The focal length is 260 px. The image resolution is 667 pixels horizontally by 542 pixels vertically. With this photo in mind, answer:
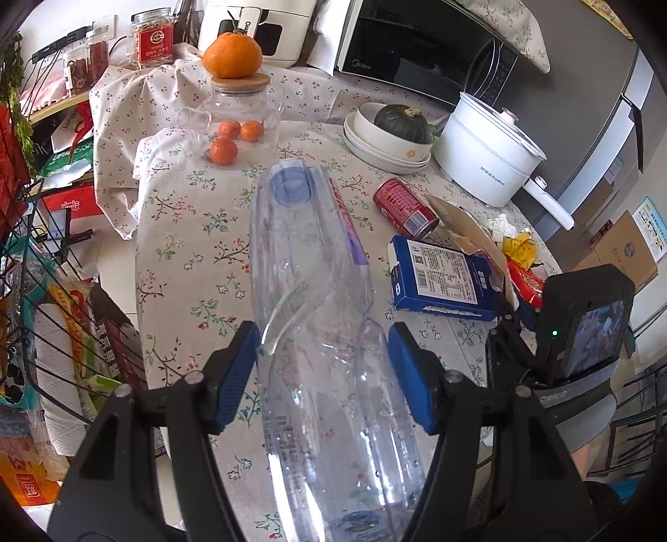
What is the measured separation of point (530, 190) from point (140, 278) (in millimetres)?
732

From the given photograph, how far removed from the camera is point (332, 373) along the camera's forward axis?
98 mm

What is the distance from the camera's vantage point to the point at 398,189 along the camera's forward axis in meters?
0.318

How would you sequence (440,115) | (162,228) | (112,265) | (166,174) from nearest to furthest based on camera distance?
(162,228)
(166,174)
(440,115)
(112,265)

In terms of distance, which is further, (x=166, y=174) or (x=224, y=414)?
(x=166, y=174)

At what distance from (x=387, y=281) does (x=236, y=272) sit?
0.548 ft

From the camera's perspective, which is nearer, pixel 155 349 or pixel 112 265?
pixel 155 349

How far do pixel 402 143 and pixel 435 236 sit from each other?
0.514ft

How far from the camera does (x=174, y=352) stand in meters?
0.185

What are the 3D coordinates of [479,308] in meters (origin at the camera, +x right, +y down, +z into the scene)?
(0.188, 0.055, 0.262)

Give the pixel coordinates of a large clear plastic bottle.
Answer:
(309, 266)

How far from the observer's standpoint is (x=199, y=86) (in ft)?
1.205

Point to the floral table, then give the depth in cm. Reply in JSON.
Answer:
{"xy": [188, 233], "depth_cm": 25.8}

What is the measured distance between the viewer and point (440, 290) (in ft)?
0.861

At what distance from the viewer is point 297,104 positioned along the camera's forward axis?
0.458 metres

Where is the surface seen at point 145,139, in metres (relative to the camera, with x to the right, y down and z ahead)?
(-0.328, -0.227, 0.351)

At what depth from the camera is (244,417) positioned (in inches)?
6.73

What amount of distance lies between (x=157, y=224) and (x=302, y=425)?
0.894ft

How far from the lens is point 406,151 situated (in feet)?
1.233
